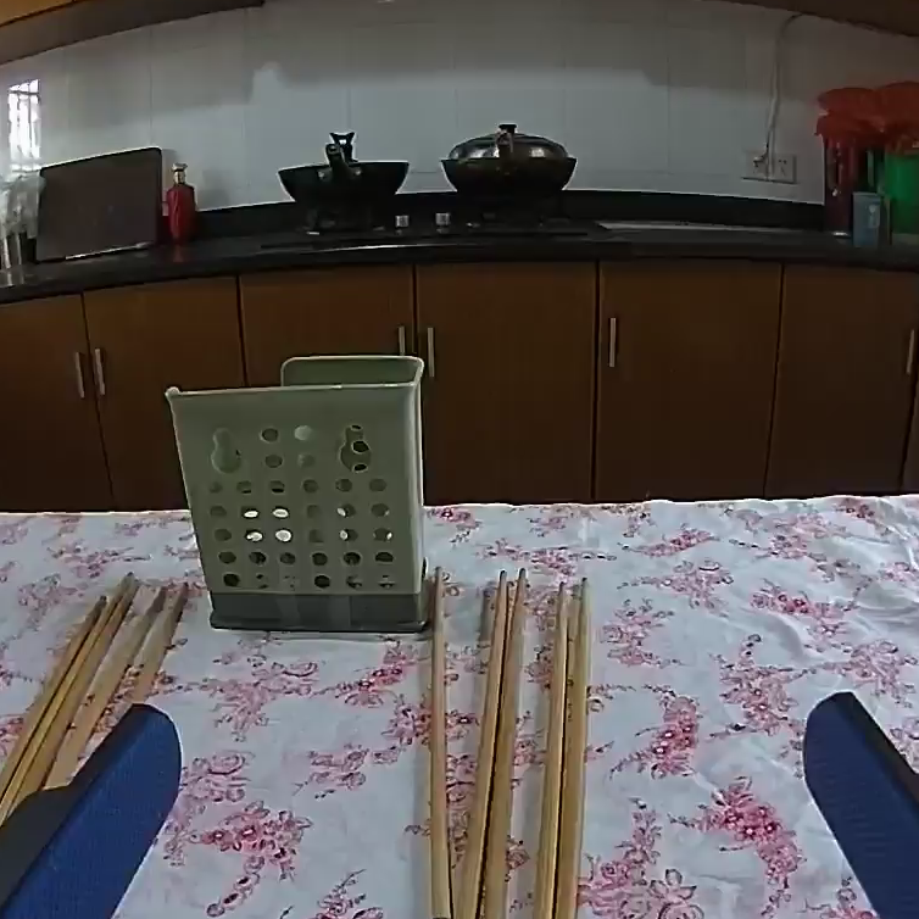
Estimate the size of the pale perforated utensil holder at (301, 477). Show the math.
Real span: about 15.6 cm
Edge pixels: (294, 359), (298, 629)
Span in the image = sqrt((298 - 294)^2 + (629 - 359)^2) = 270 px
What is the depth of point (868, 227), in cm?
175.3
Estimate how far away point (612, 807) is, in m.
0.290
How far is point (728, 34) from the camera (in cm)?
181.3
